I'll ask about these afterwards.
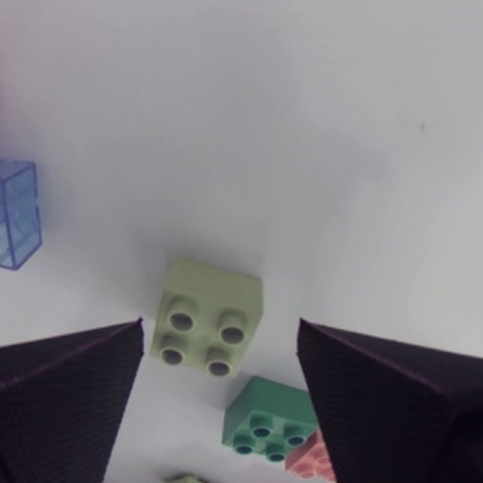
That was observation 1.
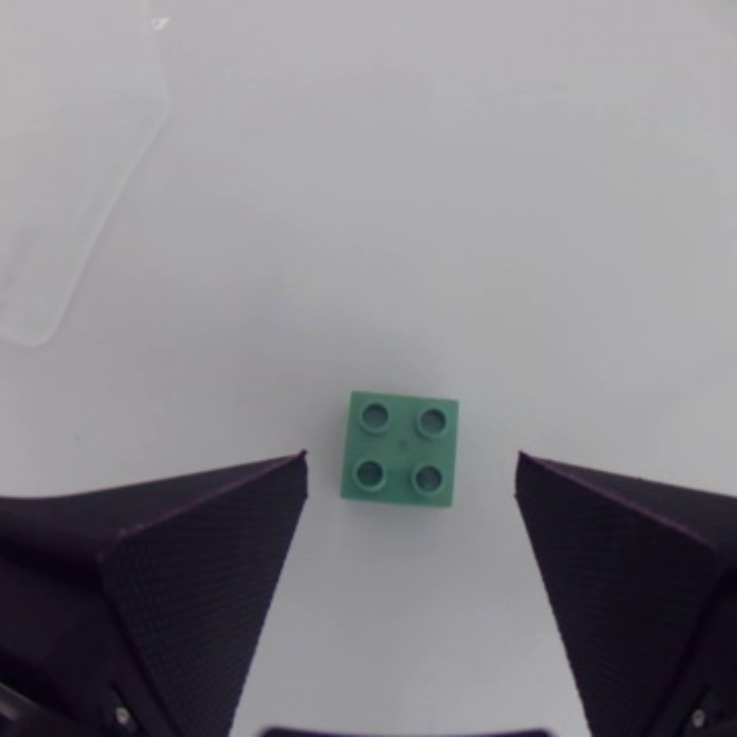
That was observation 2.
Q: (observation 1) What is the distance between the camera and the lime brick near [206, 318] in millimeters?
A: 111 millimeters
